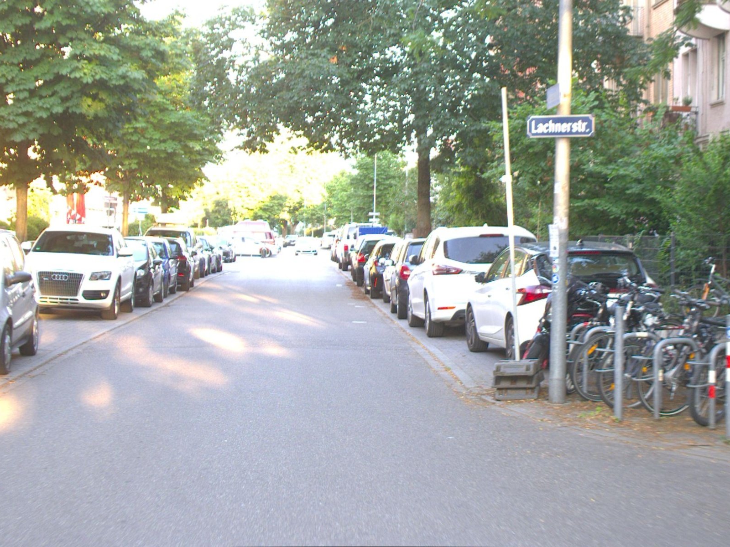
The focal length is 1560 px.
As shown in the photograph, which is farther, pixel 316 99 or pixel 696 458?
pixel 316 99

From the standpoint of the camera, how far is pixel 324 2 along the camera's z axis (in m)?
44.8

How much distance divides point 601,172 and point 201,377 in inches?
698

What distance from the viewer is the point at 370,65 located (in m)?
44.6

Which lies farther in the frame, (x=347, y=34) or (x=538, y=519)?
(x=347, y=34)

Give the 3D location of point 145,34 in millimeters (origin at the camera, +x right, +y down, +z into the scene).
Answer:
(-4301, -4655, 30564)

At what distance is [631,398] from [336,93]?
2660 centimetres

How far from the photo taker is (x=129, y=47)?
31.2 m

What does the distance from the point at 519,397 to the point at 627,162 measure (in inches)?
766

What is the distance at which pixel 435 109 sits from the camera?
39197 millimetres

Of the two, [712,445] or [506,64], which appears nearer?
[712,445]

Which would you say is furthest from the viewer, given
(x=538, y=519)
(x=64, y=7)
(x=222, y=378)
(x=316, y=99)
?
(x=316, y=99)

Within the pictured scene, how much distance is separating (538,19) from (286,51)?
718cm

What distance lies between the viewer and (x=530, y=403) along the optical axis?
14860 millimetres

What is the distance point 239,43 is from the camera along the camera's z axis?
3985 centimetres

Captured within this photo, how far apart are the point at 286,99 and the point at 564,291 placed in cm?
2560

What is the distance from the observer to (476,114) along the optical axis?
38.9 m

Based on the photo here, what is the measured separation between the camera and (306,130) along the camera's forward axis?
39796 mm

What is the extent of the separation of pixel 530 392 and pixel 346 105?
24.3 metres

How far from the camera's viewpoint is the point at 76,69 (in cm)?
2955

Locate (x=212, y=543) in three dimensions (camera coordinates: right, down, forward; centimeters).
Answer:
(-79, 139, 812)

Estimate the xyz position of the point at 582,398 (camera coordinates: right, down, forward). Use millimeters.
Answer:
(2112, 1207, 15208)

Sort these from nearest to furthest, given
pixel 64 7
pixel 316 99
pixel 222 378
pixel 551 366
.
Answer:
pixel 551 366, pixel 222 378, pixel 64 7, pixel 316 99
